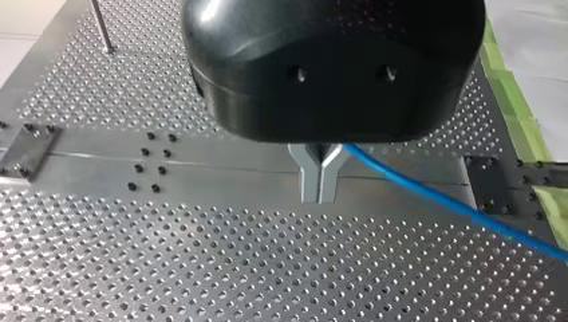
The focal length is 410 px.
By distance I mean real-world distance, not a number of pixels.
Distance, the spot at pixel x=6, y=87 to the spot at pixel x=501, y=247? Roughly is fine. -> Roughly 0.74 m
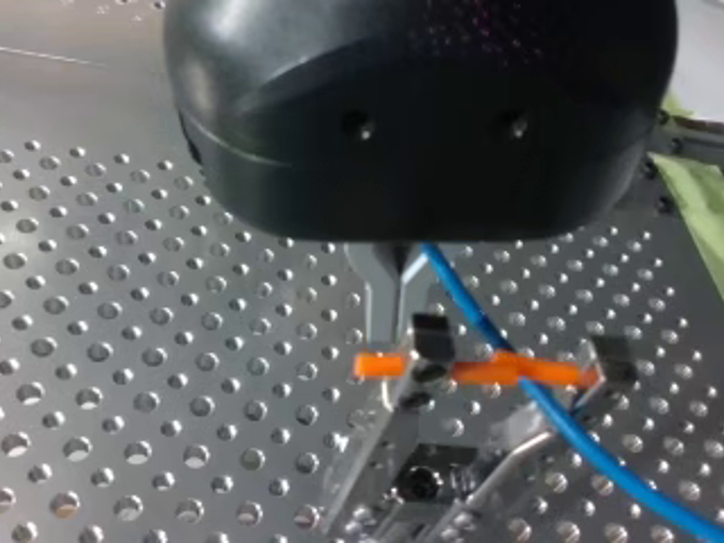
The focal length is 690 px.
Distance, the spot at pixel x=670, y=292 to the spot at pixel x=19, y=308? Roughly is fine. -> Roughly 0.31 m
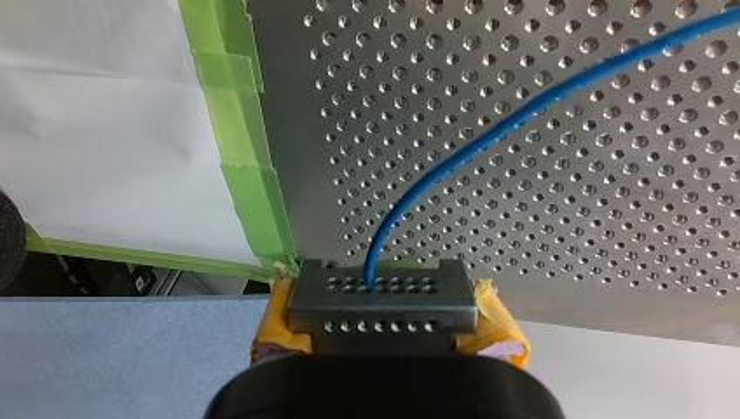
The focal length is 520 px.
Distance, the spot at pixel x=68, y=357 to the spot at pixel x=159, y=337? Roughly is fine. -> Roughly 0.11 m
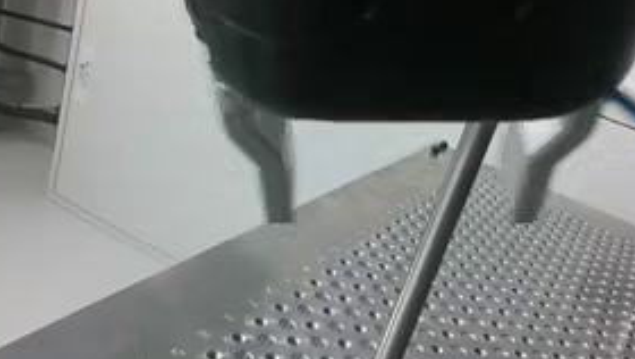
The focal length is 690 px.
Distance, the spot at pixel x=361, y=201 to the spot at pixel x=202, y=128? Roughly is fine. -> Roughly 1.01 m
